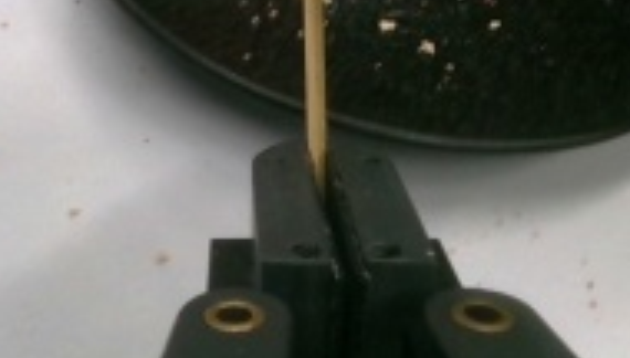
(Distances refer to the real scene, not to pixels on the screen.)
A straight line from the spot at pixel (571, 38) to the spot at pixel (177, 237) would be 13.5 cm long.
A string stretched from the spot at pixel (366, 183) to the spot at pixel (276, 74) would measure 9.2 cm.
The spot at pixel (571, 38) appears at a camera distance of 22.3 cm.
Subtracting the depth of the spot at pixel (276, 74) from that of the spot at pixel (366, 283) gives -10.5 cm.
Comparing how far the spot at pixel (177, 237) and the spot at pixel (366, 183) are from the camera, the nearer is the spot at pixel (366, 183).
